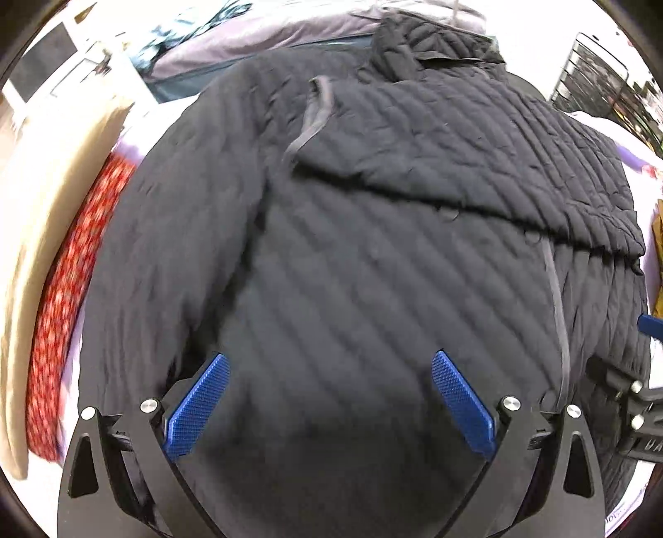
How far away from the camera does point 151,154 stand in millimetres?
193

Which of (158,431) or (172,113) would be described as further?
(172,113)

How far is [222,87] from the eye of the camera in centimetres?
18.9

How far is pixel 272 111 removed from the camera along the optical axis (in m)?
0.22

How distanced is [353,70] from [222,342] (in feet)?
1.05

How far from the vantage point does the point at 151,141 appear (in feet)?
1.07

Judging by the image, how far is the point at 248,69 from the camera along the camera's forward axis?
198 mm

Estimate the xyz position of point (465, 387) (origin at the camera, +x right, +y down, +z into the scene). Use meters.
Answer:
(0.051, 0.042, 0.080)

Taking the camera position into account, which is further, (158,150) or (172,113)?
(172,113)

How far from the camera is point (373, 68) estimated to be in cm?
22.6

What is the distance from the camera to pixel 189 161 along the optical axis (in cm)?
17.2

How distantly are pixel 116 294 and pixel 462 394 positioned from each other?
9.37 inches

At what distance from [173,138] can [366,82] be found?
0.22 metres

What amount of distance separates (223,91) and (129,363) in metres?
0.26

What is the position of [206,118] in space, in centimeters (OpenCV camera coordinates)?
(-12.0, -15.2, 18.2)

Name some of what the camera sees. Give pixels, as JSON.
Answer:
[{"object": "grey cuff", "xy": [314, 111]}, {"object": "red floral cloth", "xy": [62, 298]}, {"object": "large black quilted jacket", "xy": [352, 257]}, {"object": "wire rack", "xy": [600, 86]}]

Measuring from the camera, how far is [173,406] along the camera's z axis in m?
0.07
